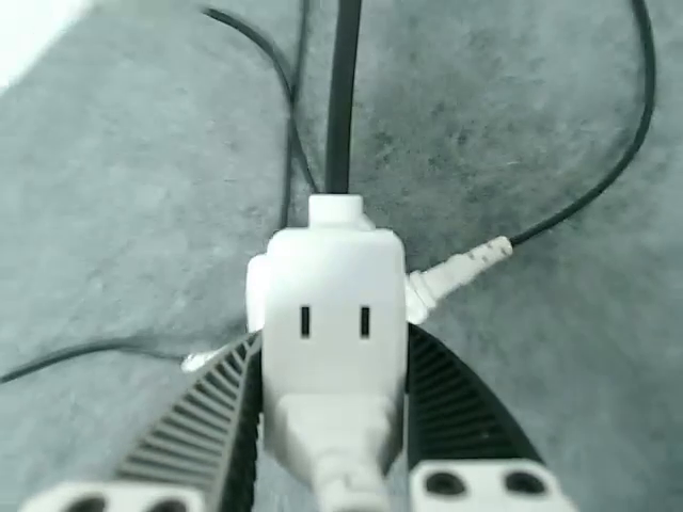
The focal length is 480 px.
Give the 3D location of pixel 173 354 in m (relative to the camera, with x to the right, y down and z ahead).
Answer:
(-0.087, 0.054, 0.267)

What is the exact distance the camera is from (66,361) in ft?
0.91

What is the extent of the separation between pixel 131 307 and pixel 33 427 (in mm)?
94

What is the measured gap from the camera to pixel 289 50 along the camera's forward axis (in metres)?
0.26

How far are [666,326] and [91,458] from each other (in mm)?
289

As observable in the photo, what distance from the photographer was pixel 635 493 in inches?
7.60

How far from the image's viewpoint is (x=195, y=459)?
8.0cm

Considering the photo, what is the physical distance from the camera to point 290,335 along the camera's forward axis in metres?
0.10

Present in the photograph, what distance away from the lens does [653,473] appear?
0.19 metres

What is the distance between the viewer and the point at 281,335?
4.11 inches

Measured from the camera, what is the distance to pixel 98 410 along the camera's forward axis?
269 millimetres

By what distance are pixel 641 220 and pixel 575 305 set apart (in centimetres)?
4.4

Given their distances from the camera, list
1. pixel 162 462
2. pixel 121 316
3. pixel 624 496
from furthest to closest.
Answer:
pixel 121 316 > pixel 624 496 > pixel 162 462

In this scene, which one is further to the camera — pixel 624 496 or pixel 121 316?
pixel 121 316

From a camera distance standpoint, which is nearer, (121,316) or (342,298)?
(342,298)

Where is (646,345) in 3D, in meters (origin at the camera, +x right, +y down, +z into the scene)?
(0.126, 0.035, 0.194)

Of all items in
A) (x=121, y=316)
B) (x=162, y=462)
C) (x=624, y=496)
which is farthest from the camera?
(x=121, y=316)

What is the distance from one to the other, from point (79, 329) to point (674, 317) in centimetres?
29.5

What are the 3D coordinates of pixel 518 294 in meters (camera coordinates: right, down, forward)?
(0.079, 0.016, 0.204)

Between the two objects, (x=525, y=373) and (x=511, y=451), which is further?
(x=525, y=373)

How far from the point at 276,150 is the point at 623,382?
19.6cm

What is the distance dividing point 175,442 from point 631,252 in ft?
0.63

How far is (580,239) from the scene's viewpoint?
20.2 centimetres
